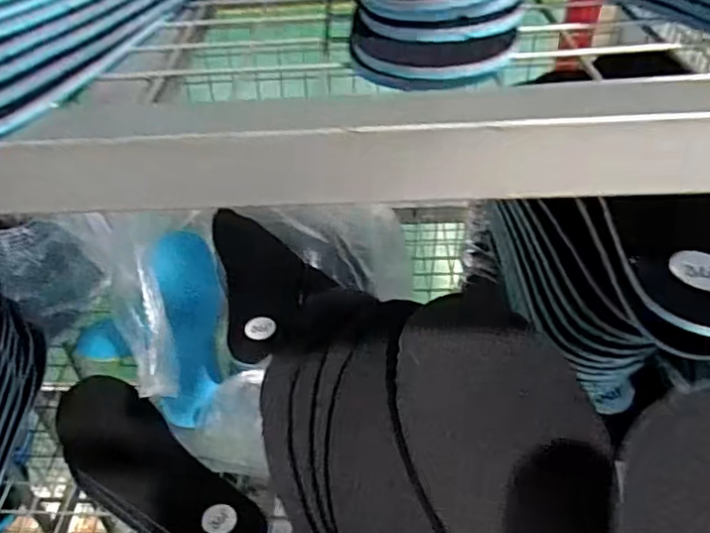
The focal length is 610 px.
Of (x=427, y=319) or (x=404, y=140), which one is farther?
(x=404, y=140)

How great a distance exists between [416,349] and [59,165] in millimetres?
156

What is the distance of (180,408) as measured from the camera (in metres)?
0.53

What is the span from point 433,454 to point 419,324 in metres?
0.06

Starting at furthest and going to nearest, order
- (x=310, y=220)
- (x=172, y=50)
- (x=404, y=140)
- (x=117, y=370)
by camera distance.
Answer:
1. (x=117, y=370)
2. (x=310, y=220)
3. (x=404, y=140)
4. (x=172, y=50)

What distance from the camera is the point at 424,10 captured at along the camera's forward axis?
0.697ft

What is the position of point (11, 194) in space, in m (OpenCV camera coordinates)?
(-0.109, -0.023, 0.190)

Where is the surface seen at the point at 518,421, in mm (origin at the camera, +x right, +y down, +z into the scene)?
(67, 65, 256)

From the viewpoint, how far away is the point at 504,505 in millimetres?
247

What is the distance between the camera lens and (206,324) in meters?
0.62

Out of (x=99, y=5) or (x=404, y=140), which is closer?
(x=99, y=5)

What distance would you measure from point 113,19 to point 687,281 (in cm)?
26.6

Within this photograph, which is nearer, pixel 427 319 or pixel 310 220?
pixel 427 319

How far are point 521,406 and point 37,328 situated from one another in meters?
0.54

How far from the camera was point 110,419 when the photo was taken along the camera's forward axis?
0.53 m

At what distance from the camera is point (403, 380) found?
0.852 feet

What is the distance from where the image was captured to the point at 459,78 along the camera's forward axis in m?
0.21

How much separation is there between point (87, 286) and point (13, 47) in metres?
0.49

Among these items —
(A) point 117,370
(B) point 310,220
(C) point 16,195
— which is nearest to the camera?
(C) point 16,195

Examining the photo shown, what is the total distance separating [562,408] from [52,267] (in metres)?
0.51

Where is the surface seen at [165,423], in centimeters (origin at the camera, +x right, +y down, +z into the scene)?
(-17.2, 14.3, 53.2)

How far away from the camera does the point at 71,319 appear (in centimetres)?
64.4

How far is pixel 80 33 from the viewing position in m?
0.22
